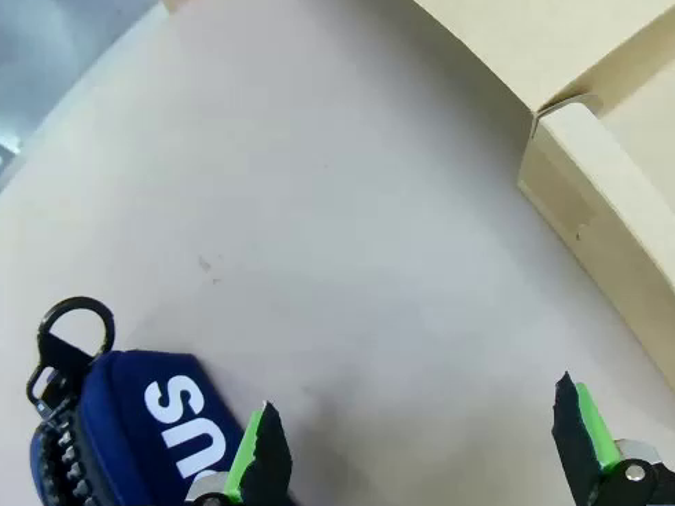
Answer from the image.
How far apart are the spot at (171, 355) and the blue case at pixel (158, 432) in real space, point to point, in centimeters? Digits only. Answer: 5.3
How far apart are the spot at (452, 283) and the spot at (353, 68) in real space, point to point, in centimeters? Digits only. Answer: 13.4
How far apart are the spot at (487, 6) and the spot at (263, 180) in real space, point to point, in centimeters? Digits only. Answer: 15.5
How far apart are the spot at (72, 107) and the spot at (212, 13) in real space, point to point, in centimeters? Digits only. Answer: 12.6
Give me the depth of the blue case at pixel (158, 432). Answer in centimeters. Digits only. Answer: 20.7
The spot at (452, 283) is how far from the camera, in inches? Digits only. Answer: 9.6
